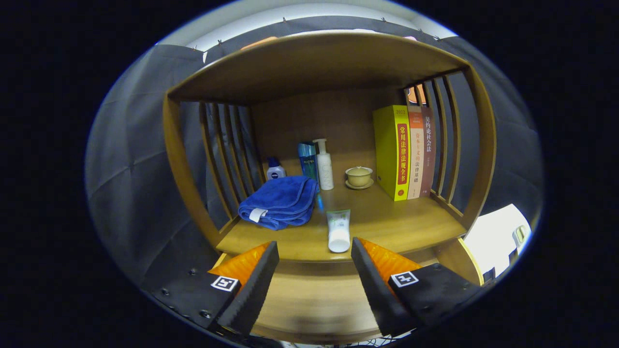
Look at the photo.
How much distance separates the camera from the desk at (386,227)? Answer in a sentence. It's roughly 296mm from the lens.
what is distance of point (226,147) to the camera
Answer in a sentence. It's roughly 382mm from the lens.
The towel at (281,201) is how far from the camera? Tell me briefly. Approximately 363mm.
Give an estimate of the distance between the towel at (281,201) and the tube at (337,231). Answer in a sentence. My estimate is 160mm.
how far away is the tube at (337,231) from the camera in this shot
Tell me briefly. Somewhere near 268mm.
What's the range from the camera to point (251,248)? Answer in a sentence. That's 288mm.
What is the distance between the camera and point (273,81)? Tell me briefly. Looks like 315mm.
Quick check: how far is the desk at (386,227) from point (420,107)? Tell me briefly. Best guess: 351mm.
